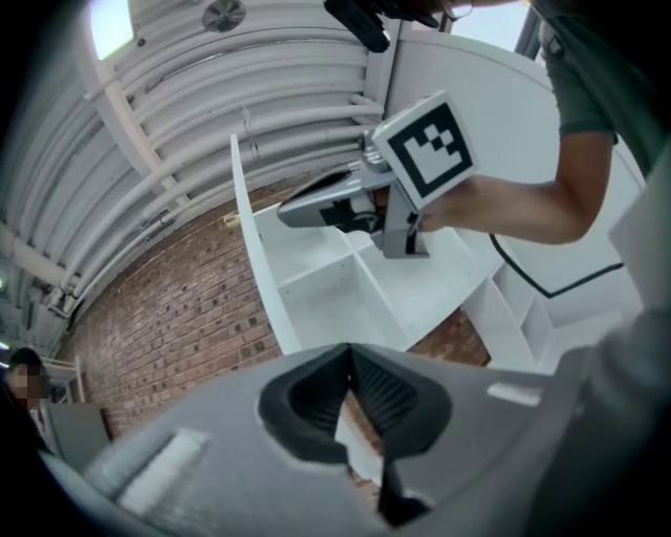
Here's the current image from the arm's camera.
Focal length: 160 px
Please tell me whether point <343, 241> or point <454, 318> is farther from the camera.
I think point <454, 318>.
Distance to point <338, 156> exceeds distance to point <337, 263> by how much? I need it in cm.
That's about 81cm.
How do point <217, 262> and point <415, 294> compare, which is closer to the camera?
Point <415, 294> is in front.
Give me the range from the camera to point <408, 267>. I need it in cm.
The depth is 75cm.
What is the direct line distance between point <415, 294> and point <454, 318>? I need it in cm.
Best guess: 33cm.
